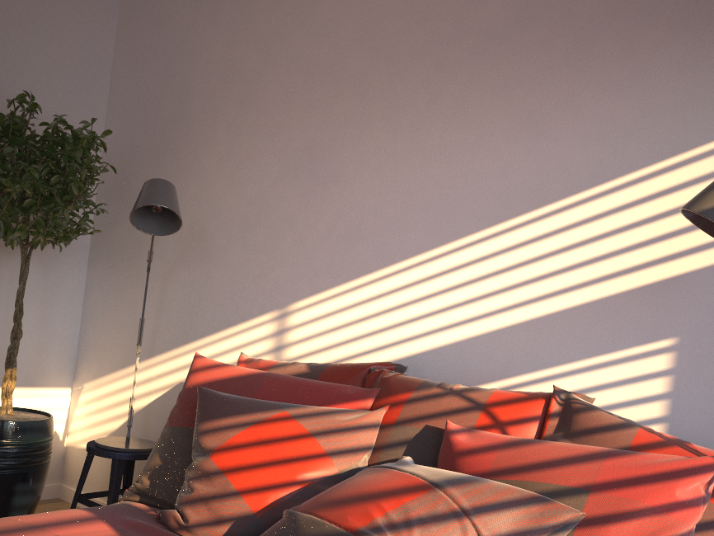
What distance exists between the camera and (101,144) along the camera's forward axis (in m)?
3.37

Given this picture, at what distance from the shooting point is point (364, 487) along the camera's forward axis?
1.66m

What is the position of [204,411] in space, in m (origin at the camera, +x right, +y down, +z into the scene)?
(-0.47, 0.44, 2.23)

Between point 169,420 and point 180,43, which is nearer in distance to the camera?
point 169,420

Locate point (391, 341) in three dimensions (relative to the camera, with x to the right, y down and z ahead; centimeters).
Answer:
(13, 28, 277)

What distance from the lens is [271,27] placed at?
11.1 feet

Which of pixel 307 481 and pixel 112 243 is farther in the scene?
pixel 112 243

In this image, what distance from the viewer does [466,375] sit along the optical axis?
257cm

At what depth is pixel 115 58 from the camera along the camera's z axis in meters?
4.12

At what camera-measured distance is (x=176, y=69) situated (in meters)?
3.78

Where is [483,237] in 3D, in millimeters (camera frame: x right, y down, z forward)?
(446, -104, 2605)

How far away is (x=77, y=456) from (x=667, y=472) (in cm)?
322

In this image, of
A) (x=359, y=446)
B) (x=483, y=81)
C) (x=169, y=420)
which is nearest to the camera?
(x=359, y=446)

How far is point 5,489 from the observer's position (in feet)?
10.2

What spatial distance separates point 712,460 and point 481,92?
1540 millimetres

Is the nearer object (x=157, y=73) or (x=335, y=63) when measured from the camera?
(x=335, y=63)

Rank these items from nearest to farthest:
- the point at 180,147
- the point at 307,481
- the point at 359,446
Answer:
1. the point at 307,481
2. the point at 359,446
3. the point at 180,147

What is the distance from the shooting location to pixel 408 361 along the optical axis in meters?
2.71

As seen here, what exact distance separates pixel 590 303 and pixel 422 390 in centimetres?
60

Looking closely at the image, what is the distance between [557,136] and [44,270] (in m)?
2.72

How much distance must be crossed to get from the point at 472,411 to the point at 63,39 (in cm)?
303

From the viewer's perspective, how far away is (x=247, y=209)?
131 inches

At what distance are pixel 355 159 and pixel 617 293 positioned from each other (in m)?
1.19
